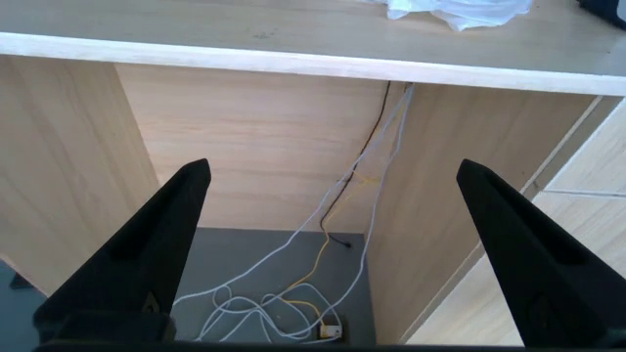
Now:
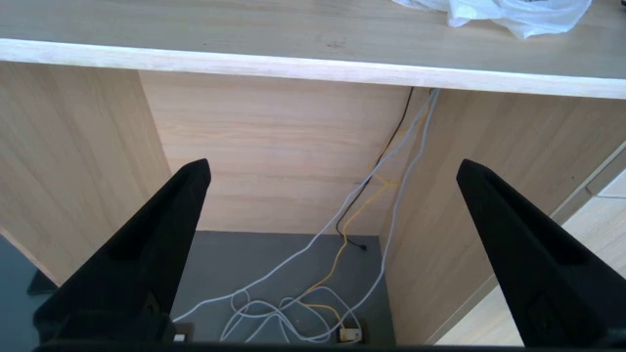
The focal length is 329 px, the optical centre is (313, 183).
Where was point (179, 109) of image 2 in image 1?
[158, 104]
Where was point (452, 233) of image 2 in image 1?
[424, 229]
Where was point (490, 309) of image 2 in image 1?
[457, 306]
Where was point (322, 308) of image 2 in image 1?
[302, 304]
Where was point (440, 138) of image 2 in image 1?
[415, 135]
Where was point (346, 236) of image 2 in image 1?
[328, 233]
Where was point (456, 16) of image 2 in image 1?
[392, 8]
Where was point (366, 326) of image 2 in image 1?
[346, 322]
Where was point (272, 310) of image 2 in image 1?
[253, 306]
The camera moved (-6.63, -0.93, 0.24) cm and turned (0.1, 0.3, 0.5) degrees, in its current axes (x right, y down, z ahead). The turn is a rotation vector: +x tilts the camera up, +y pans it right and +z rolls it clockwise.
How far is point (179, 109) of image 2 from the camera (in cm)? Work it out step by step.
Match in image 1: (158, 104)
Lens distortion: small
With the camera's turn undone = (158, 104) rotated by (-0.1, -0.3, -0.5) degrees = (155, 106)
Shift in x = 155 - 179 = -24 px
Pixels from centre = 155 - 313 = -158 px
Depth = (focal length * move right - pixels from centre * move ahead) / shift = (329 * (-6.63) - (-158) * 0.24) / (-24) = (-2181.27 - (-37.92)) / (-24) = -2143.35 / (-24) = 89.3 cm
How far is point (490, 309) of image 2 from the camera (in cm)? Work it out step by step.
Match in image 1: (457, 306)
Lens distortion: small
With the camera's turn undone = (457, 306) rotated by (-0.1, -0.3, -0.5) degrees = (456, 305)
Shift in x = 456 - 490 = -34 px
Pixels from centre = 456 - 313 = 143 px
Depth = (focal length * move right - pixels from centre * move ahead) / shift = (329 * (-6.63) - 143 * 0.24) / (-34) = (-2181.27 - 34.32) / (-34) = -2215.59 / (-34) = 65.2 cm
